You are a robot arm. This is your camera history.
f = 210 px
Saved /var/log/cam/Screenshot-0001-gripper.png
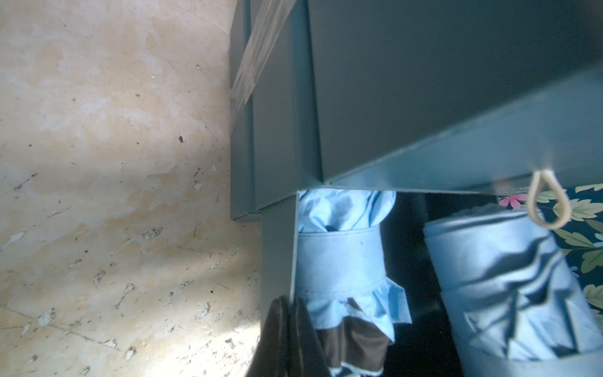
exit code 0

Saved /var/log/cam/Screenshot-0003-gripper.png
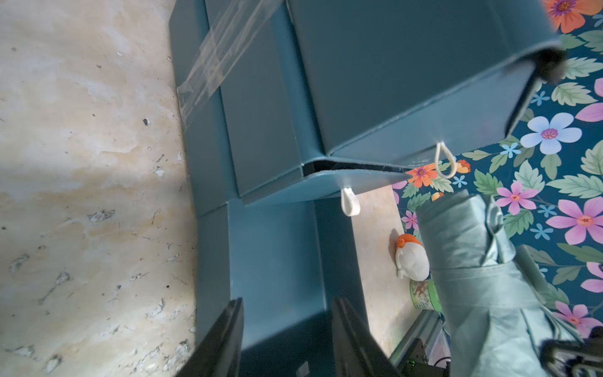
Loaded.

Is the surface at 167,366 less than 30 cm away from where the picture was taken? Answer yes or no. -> yes
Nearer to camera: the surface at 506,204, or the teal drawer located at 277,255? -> teal drawer located at 277,255
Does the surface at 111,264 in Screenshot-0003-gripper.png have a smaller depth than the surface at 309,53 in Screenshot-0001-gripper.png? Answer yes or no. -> no
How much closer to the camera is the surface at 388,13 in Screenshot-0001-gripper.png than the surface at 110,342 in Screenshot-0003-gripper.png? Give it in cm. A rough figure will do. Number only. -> 9
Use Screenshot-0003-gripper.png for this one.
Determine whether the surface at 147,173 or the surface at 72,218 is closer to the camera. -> surface at 72,218
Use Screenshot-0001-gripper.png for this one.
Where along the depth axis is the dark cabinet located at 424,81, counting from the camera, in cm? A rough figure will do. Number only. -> 5
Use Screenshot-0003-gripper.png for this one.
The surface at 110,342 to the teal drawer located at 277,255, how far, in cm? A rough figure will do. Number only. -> 15
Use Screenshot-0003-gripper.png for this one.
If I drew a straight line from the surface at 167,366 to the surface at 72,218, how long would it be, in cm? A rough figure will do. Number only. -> 12
